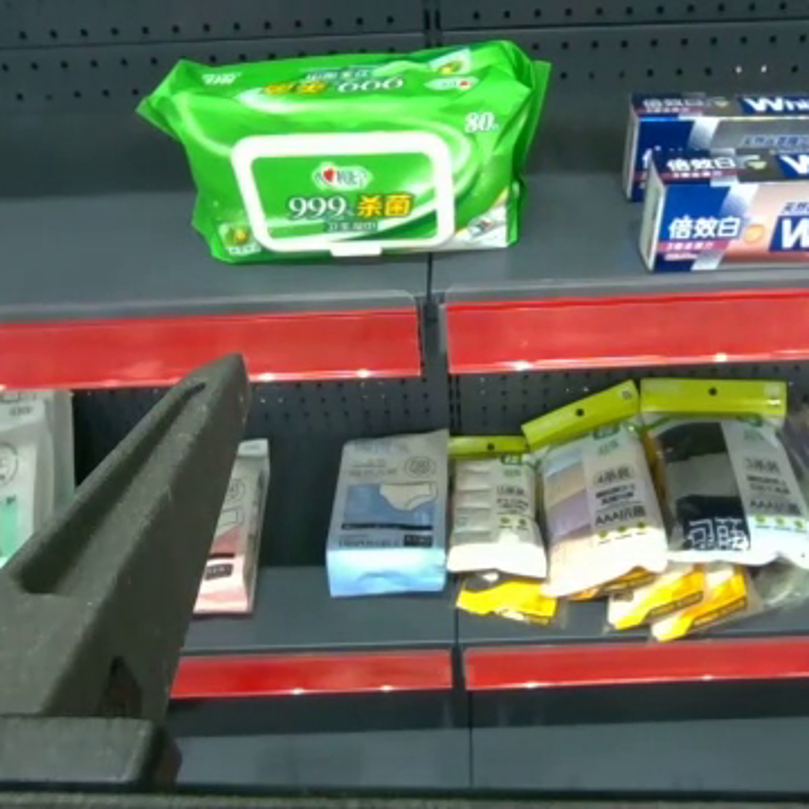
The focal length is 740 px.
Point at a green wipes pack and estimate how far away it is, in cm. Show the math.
Pixel: (356, 149)
Endpoints: (190, 163), (529, 143)
Size in pixels = √((529 - 190)² + (163 - 143)²) = 340 px
Physical size ≈ 18.4 cm
Depth = focal length × physical size / size in pixels = 740 × 18.4 / 340 = 40.0 cm
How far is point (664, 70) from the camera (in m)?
0.630
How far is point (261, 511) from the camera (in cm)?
82.7
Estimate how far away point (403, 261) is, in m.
0.451
